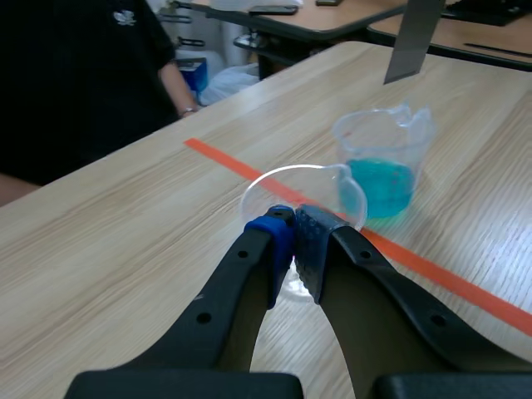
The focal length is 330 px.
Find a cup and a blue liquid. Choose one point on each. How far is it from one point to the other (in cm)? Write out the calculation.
Cup: at (376, 157), depth ≈ 29.3 cm
Blue liquid: at (386, 182), depth ≈ 30.6 cm
Difference in the image plane ≈ 2.6 cm
Depth difference = 30.6 − 29.3 = 1.3 cm
Distance = √(difference in the image plane² + depth difference²) = √(2.6² + 1.3²) = 2.9 cm
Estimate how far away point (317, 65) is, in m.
0.69
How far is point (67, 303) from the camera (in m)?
0.29
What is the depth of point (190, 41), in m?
2.31
